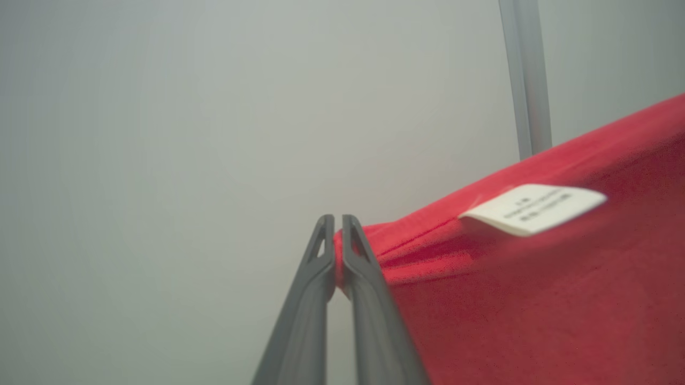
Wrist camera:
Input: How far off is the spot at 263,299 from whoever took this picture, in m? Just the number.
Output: 0.365
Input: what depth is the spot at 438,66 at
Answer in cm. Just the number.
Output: 35.9
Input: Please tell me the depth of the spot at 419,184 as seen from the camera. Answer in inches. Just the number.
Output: 15.2
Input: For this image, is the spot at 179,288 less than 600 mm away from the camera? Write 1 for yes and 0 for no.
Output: 1
